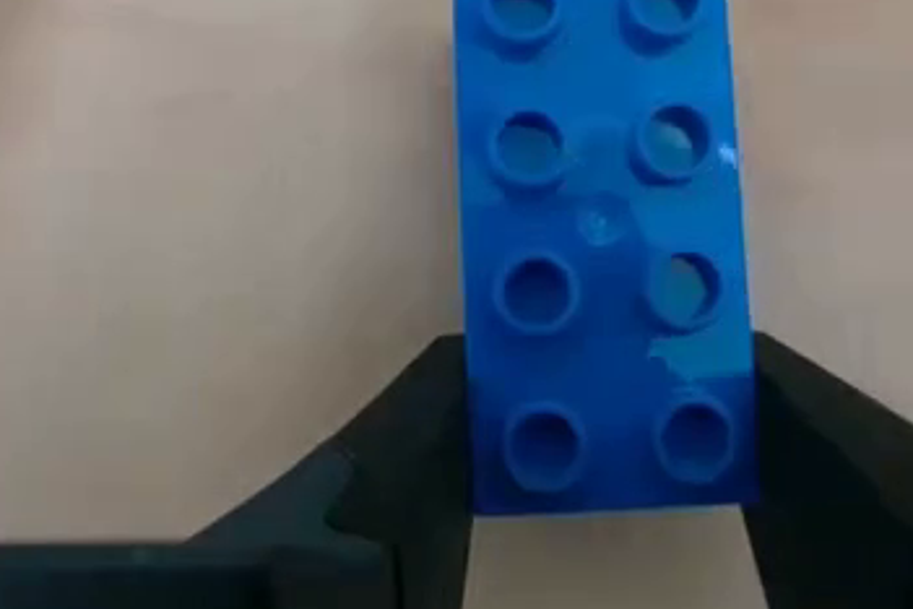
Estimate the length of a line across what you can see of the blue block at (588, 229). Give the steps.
Real span ~ 3.1 cm
Edges: (464, 234), (739, 223)
Apparent span = sqrt((739 - 464)**2 + (234 - 223)**2) = 275 px
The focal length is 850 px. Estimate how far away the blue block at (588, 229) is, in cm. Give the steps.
Distance = focal length * real span / apparent span = 850 * 3.1 / 275 = 9.6 cm
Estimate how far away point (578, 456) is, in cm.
9.0
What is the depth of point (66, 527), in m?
0.10
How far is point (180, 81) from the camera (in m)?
0.12
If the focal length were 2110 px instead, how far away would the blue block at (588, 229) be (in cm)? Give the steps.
Distance = focal length * real span / apparent span = 2110 * 3.1 / 275 = 23.8 cm
